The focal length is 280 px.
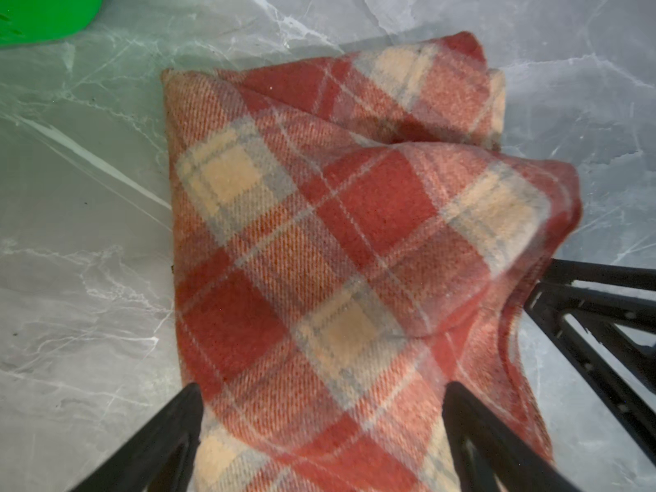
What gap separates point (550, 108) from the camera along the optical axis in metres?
0.213

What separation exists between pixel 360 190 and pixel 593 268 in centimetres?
14.6

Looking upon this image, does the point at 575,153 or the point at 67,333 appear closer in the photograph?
the point at 67,333

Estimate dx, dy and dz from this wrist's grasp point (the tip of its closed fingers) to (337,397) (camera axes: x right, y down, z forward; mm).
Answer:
(6, 14, 30)

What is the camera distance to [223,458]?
0.425ft

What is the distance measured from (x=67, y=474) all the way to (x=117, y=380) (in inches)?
2.17

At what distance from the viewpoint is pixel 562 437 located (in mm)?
230

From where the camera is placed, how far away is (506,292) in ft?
0.516

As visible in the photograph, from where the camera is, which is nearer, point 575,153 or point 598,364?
point 598,364

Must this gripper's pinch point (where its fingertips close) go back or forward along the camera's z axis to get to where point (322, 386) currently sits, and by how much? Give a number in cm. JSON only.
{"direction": "forward", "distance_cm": 3.1}

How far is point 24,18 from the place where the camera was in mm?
119

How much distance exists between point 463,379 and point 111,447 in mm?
204

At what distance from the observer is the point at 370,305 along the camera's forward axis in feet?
0.428

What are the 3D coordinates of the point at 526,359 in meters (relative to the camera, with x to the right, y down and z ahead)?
(0.155, 0.083, 0.219)

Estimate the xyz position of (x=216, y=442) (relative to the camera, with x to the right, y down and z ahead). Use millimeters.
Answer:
(-52, 85, 129)

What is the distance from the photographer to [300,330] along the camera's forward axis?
0.424 feet

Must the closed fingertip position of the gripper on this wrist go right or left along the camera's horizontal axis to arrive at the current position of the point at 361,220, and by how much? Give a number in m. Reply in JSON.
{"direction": "right", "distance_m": 0.018}

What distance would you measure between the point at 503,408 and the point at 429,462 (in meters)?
0.054

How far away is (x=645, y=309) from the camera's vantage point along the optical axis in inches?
4.21

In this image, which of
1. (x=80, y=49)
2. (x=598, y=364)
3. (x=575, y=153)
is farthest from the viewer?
(x=575, y=153)

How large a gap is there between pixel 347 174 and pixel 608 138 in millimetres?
244

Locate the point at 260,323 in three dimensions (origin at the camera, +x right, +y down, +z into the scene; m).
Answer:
(-0.032, 0.034, 0.130)

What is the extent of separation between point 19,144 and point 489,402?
288 millimetres

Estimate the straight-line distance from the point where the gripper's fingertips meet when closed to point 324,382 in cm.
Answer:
3.2

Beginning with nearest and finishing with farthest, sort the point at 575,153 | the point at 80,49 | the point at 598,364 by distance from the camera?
the point at 598,364 < the point at 80,49 < the point at 575,153

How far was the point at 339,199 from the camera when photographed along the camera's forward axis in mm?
133

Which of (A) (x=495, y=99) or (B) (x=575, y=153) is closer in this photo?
(A) (x=495, y=99)
